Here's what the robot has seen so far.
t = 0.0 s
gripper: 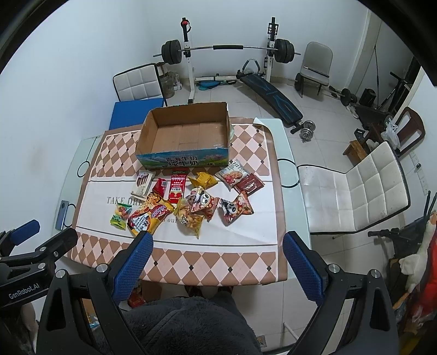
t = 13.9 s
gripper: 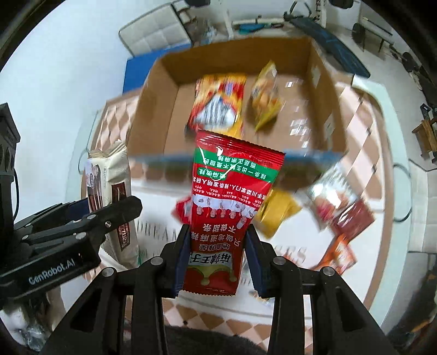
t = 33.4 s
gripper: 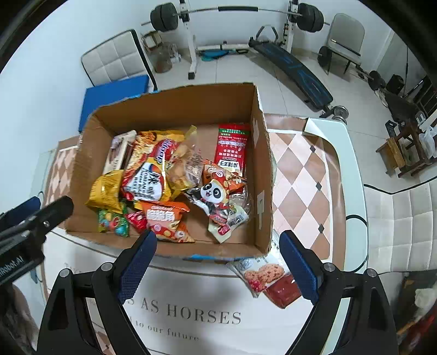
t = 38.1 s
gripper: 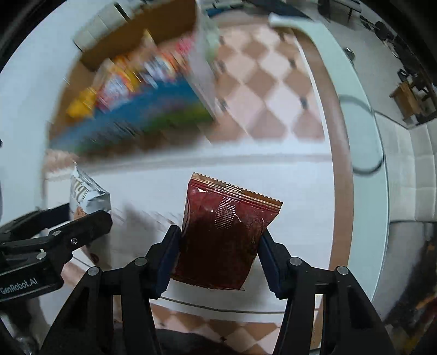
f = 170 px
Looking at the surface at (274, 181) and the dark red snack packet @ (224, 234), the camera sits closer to the dark red snack packet @ (224, 234).
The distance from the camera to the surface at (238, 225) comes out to 10.2cm.
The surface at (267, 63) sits 24.2cm from the camera.
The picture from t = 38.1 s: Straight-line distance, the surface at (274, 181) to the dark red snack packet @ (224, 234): 14.9cm.
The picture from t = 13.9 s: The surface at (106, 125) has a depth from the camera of 46.7cm.
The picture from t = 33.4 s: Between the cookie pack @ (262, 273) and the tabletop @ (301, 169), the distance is 20.6cm.
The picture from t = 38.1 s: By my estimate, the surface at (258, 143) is 23.6cm from the camera.
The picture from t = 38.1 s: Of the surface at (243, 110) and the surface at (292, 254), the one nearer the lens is the surface at (292, 254).
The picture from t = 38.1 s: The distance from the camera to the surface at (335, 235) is 20.0cm.
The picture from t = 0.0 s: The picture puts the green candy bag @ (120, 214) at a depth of 53.0cm.
